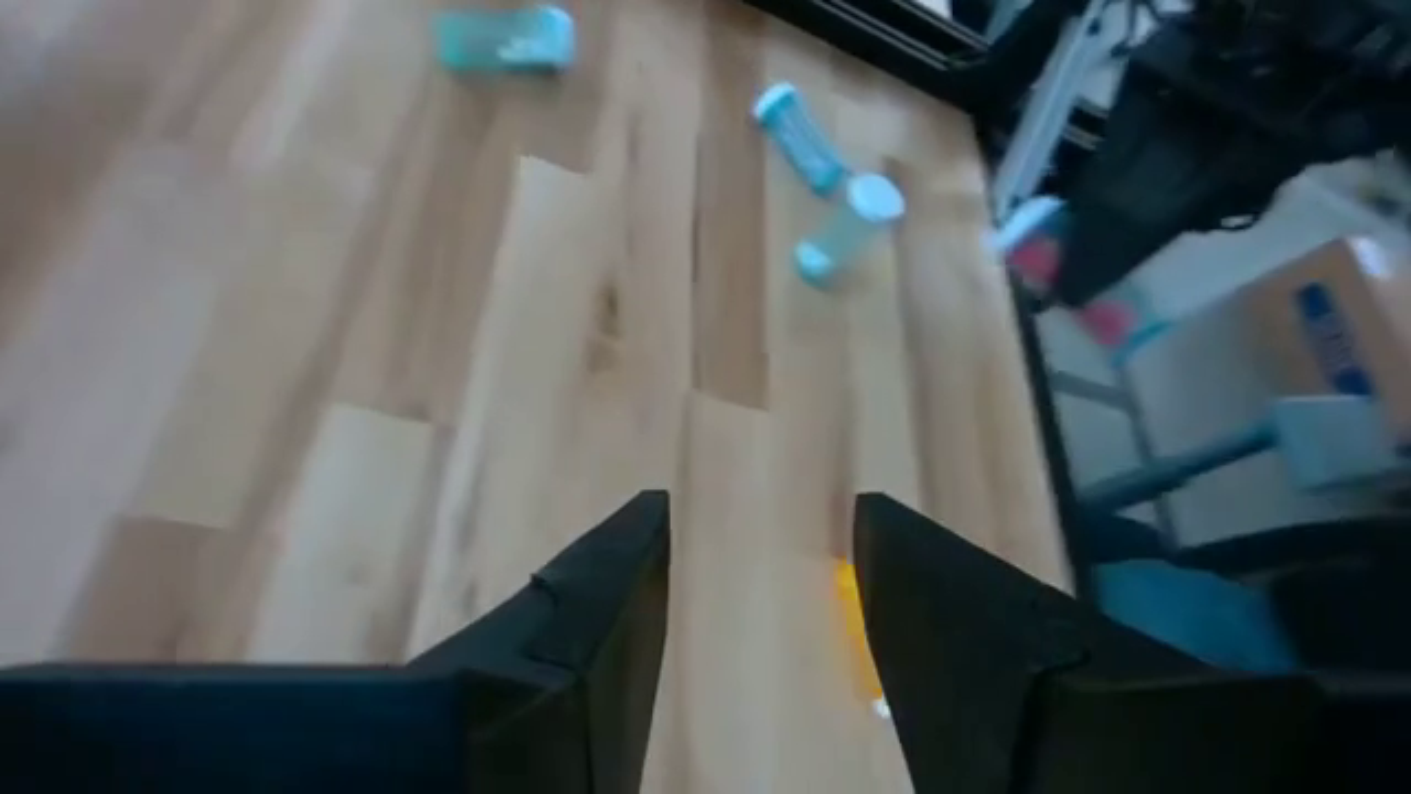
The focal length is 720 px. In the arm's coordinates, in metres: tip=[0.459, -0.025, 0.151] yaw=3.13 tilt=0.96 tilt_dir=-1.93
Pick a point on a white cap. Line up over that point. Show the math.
White cap: pixel (874, 197)
Spot straight below the gripper: (529, 681)
Error right in the picture ≈ 0.121 m
Error up in the picture ≈ 0.213 m
Picture right, in the arm's axes = (cos(yaw), sin(yaw)) = (cos(3.13), sin(3.13)) = (-1.000, 0.012)
Picture up, in the arm's axes = (-sin(yaw), cos(yaw)) = (-0.012, -1.000)
Move = error right · picture right + error up · picture up = 0.121 · (-1.000, 0.012) + 0.213 · (-0.012, -1.000) = (-0.124, -0.212) m
Goal = tip + move = (0.459, -0.025) + (-0.124, -0.212) = (0.335, -0.237) m
Distance to move = √((-0.124)² + (-0.212)²) = 0.246 m
Lined up before moving (within 0.02 m)? 0.246 ≥ 0.02, so no
